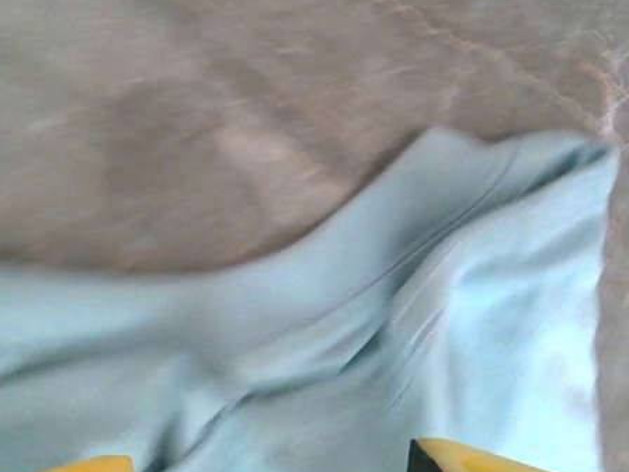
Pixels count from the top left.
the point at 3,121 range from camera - 0.109 m
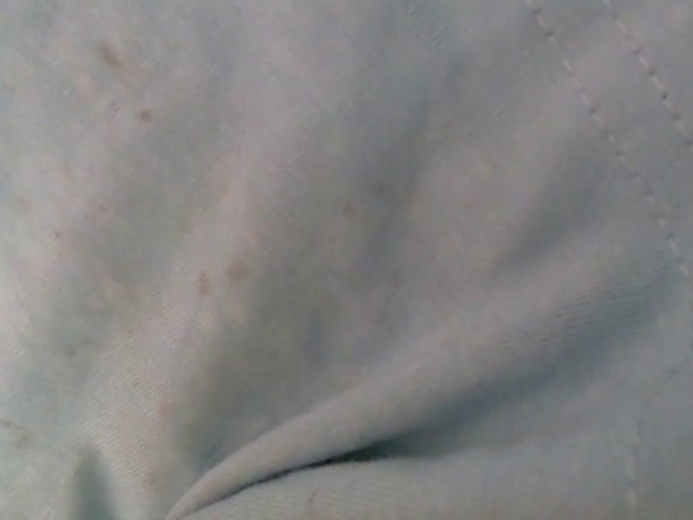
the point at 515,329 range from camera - 0.076 m
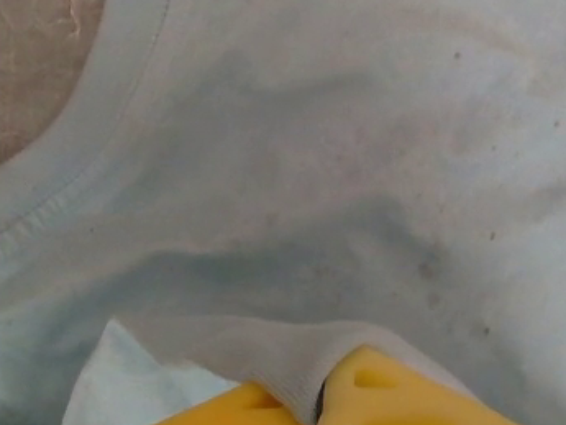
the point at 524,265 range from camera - 0.255 m
